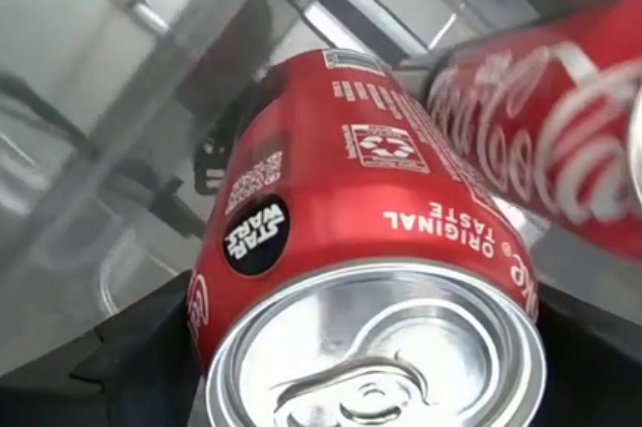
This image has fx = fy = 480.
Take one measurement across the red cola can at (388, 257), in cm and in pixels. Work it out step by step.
Actual span ≈ 5.3 cm
Edge pixels: (198, 257), (527, 257)
Span in the image = 527 - 198 = 329 px
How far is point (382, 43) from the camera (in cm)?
20.3
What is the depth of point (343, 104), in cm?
10.0
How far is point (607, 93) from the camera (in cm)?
9.4
